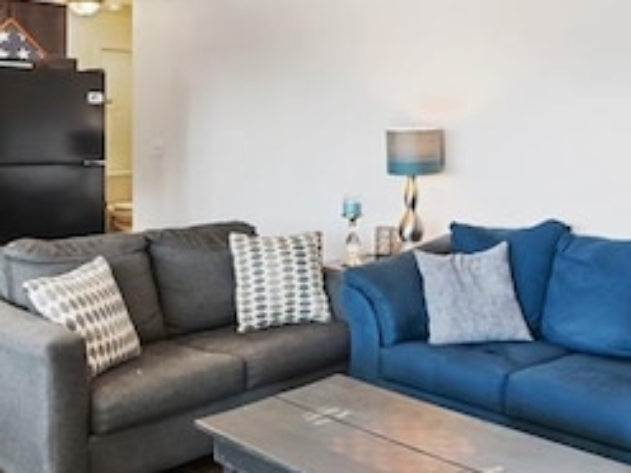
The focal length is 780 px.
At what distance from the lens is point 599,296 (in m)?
3.35

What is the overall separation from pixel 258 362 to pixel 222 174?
2.76 meters

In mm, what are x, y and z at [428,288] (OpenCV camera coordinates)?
(516, 225, 3551)

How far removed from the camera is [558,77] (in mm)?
3868

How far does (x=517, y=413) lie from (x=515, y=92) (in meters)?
1.78

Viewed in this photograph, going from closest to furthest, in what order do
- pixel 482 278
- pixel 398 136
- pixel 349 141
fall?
pixel 482 278 < pixel 398 136 < pixel 349 141

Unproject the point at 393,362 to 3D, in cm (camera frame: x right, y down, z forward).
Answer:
(34, 54, 346)

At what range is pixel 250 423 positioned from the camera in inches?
99.1

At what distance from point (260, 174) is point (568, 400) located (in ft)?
10.5

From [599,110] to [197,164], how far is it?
341 cm

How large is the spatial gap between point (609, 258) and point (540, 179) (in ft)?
2.32

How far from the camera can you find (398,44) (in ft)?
15.1

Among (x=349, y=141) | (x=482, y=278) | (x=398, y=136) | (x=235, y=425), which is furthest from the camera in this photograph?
(x=349, y=141)

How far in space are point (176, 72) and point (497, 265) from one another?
368 cm

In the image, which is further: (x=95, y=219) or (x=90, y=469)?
(x=95, y=219)

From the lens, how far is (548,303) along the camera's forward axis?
353 centimetres

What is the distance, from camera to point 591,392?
9.33ft

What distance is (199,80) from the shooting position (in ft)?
20.0

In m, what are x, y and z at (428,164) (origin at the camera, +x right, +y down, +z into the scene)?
(0.62, -0.40, 4.24)

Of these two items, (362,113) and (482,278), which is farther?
(362,113)

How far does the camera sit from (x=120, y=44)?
824 centimetres

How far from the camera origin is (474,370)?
3.17 m
